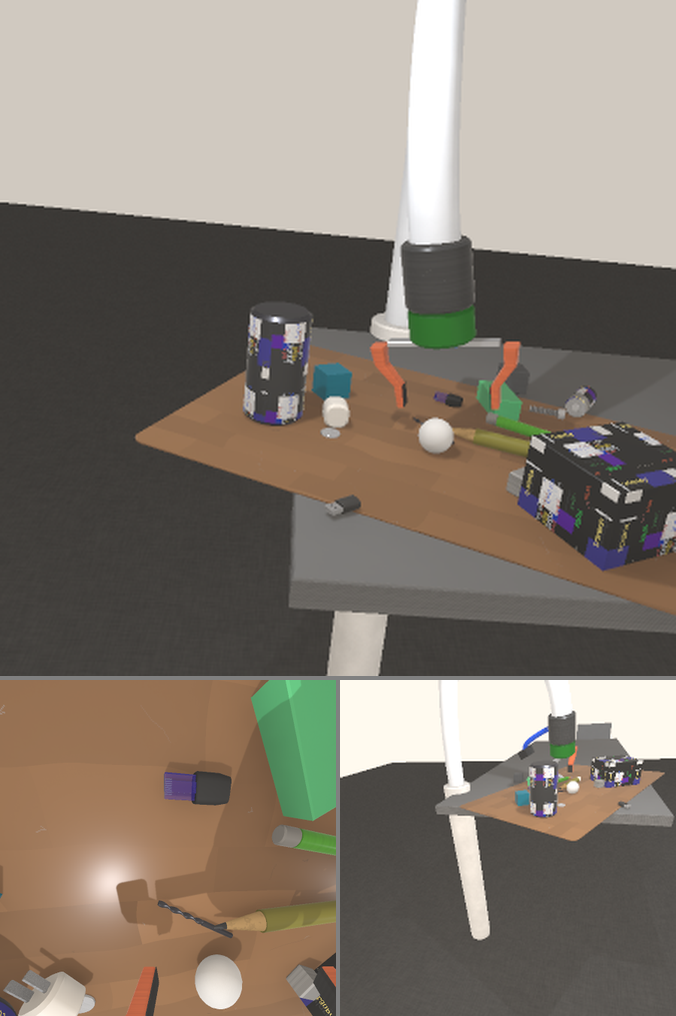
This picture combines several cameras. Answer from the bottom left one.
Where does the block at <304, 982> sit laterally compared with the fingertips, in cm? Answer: right: 8.2
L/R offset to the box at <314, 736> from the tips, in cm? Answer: right: 2.5
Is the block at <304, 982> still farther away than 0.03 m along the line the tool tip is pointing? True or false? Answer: True
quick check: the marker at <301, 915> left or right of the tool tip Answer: right
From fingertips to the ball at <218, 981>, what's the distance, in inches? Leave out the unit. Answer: 1.0
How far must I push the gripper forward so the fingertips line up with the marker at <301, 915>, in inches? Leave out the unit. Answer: 1.5
